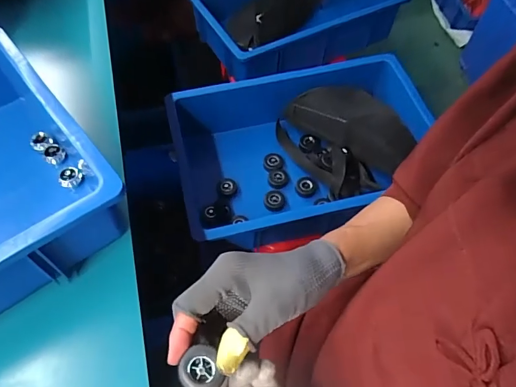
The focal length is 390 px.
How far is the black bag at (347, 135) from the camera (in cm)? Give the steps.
Edges: (288, 103), (378, 188)
True size ≈ 23.0 cm
Size in pixels = √((378 - 288)² + (188 - 103)²) = 124 px
Depth = focal length × true size / size in pixels = 390 × 23.0 / 124 = 72.3 cm
